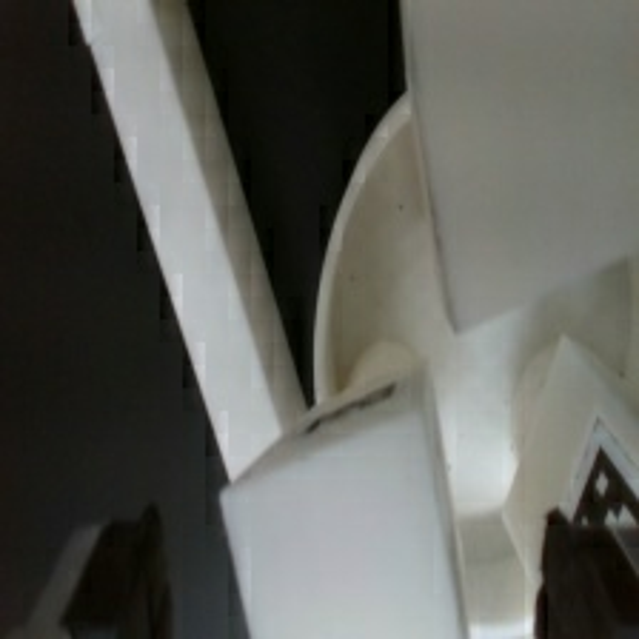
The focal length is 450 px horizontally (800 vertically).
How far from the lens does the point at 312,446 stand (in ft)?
0.24

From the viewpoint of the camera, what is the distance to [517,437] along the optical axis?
150mm

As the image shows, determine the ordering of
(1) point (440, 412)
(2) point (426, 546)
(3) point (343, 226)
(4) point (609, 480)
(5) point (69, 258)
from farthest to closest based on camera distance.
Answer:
(5) point (69, 258), (1) point (440, 412), (3) point (343, 226), (4) point (609, 480), (2) point (426, 546)

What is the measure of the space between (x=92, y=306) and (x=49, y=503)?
57 mm

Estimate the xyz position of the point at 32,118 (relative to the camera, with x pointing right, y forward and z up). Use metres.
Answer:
(-0.109, 0.170, 0.041)

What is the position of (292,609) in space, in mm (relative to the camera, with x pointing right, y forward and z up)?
(-5, 73, -27)

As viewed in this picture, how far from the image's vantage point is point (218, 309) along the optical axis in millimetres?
138

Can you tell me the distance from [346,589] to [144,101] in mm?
101

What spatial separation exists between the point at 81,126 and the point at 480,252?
6.15 inches

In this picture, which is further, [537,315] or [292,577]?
[537,315]

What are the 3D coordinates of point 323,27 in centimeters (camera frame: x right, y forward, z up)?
(0.0, 15.2, 5.4)

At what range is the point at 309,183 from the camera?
0.16 m

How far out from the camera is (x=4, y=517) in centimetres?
19.8

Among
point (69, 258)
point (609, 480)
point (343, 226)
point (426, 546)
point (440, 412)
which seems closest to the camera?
point (426, 546)

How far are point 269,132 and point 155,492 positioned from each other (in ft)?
0.32

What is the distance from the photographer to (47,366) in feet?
0.60

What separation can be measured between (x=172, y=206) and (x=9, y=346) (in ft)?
0.33

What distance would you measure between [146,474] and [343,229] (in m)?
0.11

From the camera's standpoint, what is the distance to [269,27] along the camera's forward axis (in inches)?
6.07

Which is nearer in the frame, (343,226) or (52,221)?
(343,226)

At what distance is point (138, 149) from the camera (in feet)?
0.44

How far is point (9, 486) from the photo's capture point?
195mm
